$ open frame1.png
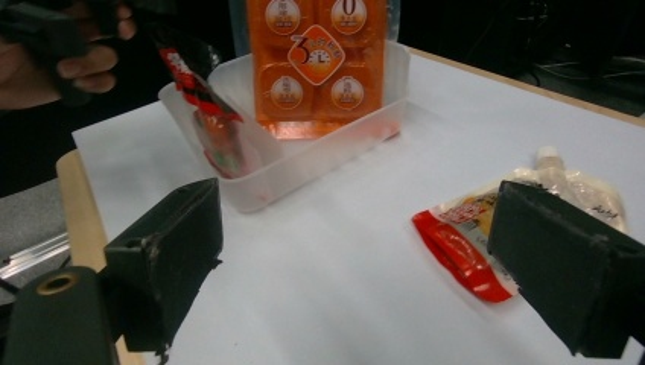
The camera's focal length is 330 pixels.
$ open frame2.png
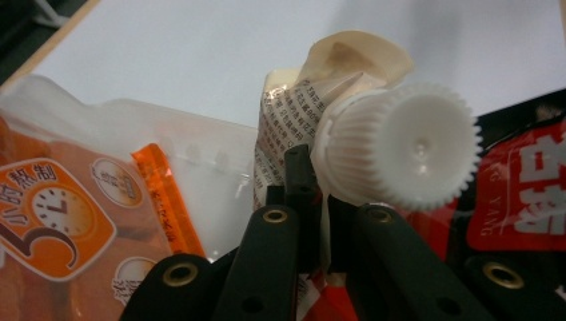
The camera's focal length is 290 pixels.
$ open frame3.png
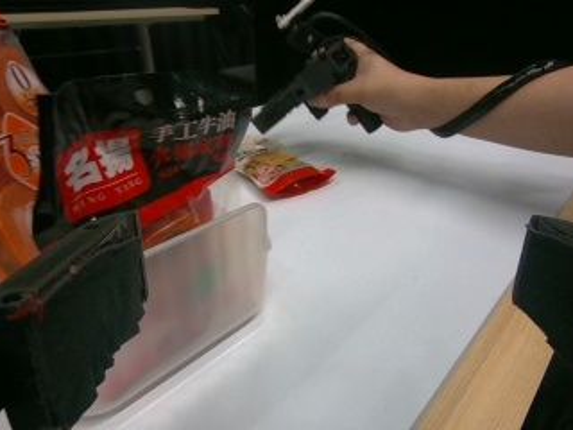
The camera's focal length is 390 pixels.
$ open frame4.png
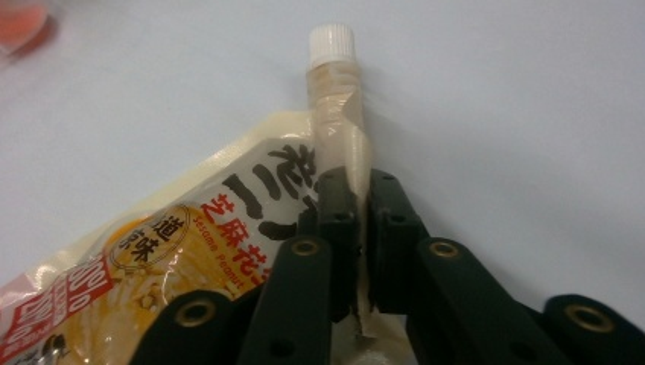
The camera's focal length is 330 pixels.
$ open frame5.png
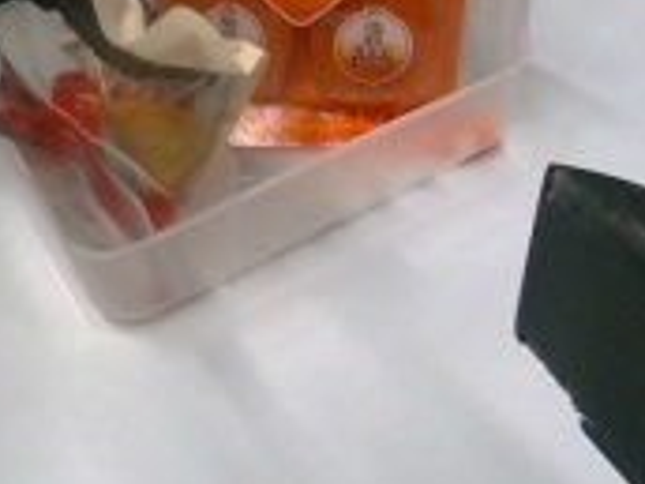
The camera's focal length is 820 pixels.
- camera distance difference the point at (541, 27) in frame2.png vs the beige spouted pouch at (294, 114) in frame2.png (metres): 0.149
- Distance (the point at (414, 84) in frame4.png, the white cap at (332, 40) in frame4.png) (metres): 0.046
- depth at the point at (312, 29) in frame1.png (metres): 0.343
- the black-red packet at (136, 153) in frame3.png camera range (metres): 0.174
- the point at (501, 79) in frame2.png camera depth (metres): 0.237
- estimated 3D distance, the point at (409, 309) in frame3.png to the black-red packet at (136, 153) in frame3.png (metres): 0.201
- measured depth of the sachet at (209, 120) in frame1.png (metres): 0.284
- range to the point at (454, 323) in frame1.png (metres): 0.220
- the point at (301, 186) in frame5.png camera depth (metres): 0.331
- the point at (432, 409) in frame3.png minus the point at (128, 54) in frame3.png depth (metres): -1.744
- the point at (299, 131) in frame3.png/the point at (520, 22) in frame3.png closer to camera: point at (299, 131) in frame3.png
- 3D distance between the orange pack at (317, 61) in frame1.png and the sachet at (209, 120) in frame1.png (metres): 0.140
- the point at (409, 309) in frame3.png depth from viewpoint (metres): 0.267
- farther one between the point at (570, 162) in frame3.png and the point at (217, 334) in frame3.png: point at (570, 162) in frame3.png
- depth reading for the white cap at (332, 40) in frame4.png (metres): 0.105
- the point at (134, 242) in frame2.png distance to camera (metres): 0.151
